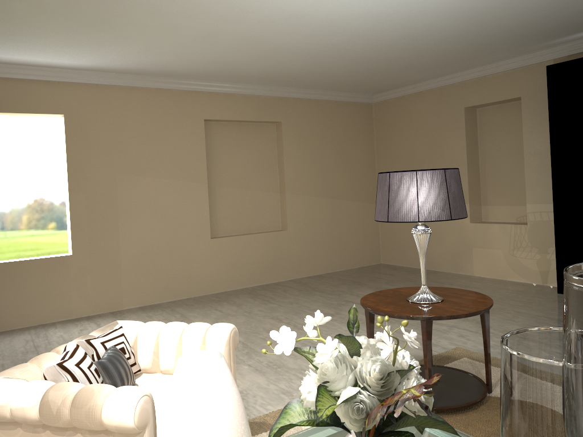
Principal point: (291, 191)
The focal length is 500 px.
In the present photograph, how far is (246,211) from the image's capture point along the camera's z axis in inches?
238

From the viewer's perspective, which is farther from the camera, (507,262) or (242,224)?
(242,224)

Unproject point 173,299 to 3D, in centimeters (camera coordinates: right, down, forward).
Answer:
(-125, 115, 536)

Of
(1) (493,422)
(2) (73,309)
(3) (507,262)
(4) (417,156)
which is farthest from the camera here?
(4) (417,156)

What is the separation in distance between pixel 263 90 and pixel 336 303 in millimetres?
2678

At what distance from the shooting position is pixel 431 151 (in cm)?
622

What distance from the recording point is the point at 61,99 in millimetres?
4783

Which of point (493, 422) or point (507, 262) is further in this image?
point (507, 262)

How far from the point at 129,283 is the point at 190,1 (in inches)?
118

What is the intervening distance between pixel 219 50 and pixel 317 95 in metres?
2.26

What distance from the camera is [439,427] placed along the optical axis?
4.23 feet

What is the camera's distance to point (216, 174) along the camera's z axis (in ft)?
19.1

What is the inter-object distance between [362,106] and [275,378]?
183 inches

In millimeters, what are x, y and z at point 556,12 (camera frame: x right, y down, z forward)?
(2028, -1373, 3858)

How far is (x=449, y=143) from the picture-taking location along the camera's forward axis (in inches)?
236

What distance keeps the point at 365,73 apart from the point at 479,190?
75.8 inches

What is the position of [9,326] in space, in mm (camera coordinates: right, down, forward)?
(-2516, 1208, 4497)

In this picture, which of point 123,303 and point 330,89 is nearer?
point 123,303

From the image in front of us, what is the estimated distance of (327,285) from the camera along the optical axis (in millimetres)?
5692

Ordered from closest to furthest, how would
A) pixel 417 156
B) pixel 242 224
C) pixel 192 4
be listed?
pixel 192 4 < pixel 242 224 < pixel 417 156

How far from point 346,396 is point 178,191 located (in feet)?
14.6

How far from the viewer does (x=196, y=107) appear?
5.55 m

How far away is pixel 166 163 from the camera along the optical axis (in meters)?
5.35
